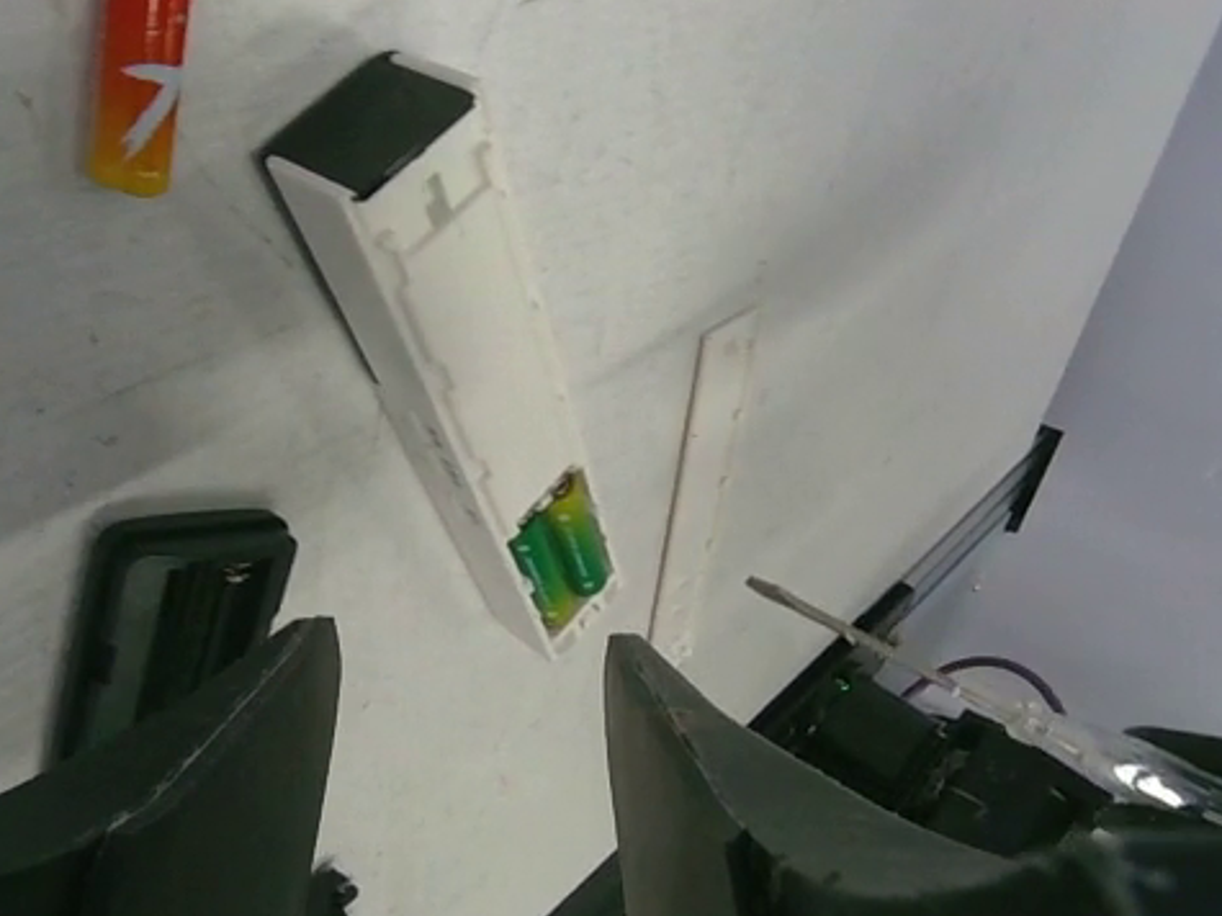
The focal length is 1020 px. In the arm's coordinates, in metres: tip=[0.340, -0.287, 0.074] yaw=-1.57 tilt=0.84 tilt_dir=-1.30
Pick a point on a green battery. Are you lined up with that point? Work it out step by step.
Green battery: pixel (577, 536)
Where the gripper would land if it went straight down: (239, 486)
Error right in the picture ≈ 0.070 m
Error up in the picture ≈ -0.040 m
Picture right, in the arm's axes = (cos(yaw), sin(yaw)) = (cos(-1.57), sin(-1.57)) = (0.001, -1.000)
Picture up, in the arm's axes = (-sin(yaw), cos(yaw)) = (1.000, 0.001)
Move = error right × picture right + error up × picture up = 0.070 × (0.001, -1.000) + (-0.040) × (1.000, 0.001) = (-0.040, -0.070) m
Goal = tip + move = (0.340, -0.287) + (-0.040, -0.070) = (0.300, -0.357) m
Length of the move = √((-0.040)² + (-0.070)²) = 0.081 m
Lined up (within 0.02 m)? 0.081 ≥ 0.02, so no
